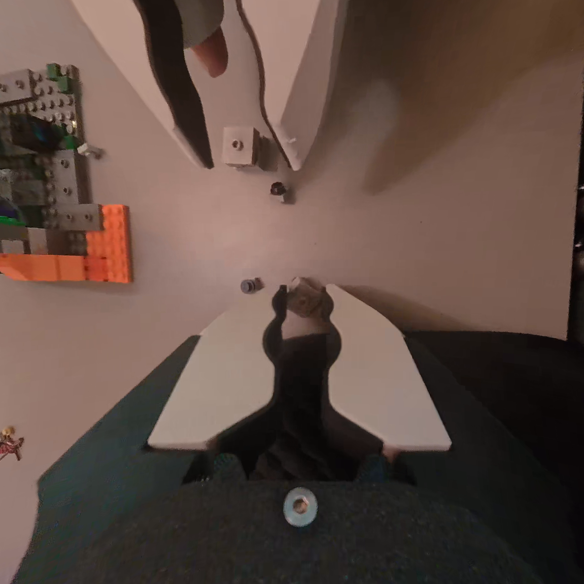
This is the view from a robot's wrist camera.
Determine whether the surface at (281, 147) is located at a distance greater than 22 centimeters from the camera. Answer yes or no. No.
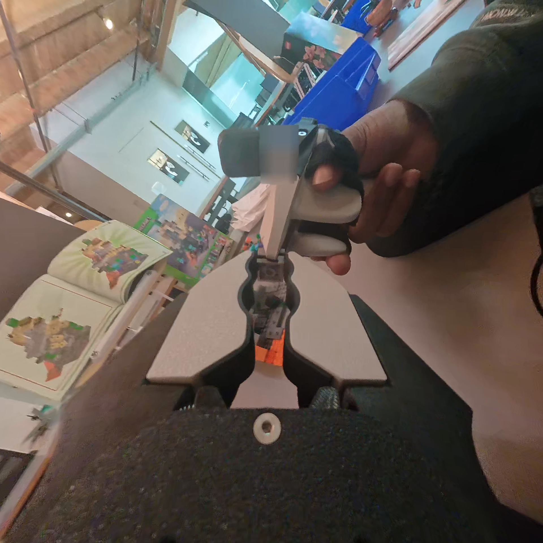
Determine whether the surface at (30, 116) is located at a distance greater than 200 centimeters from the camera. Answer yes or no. Yes.
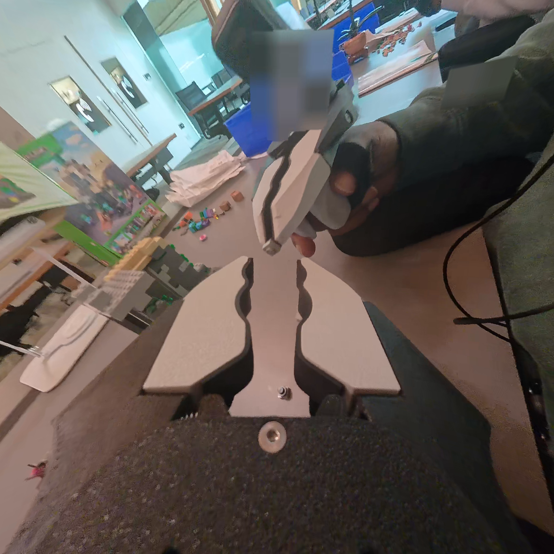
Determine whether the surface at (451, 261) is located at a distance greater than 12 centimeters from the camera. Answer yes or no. Yes.
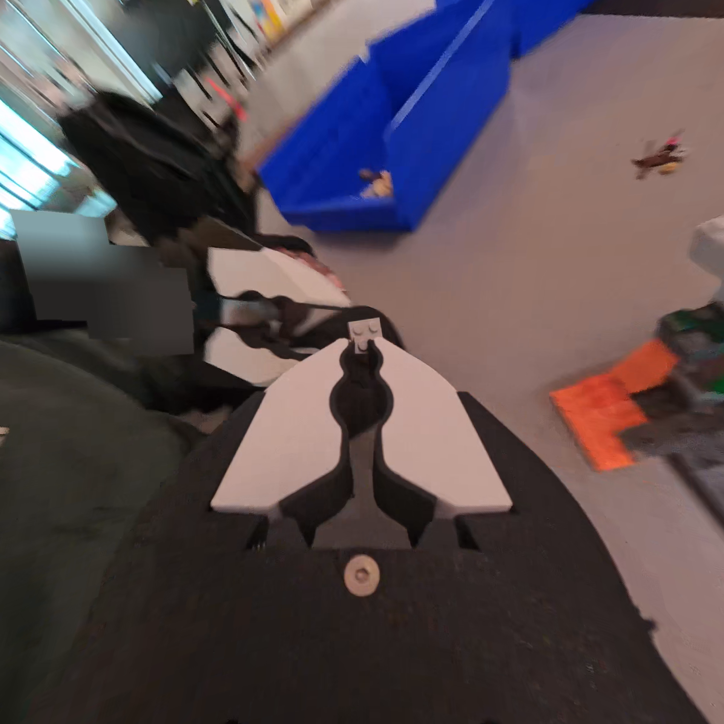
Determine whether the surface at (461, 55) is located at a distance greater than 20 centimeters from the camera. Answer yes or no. Yes.
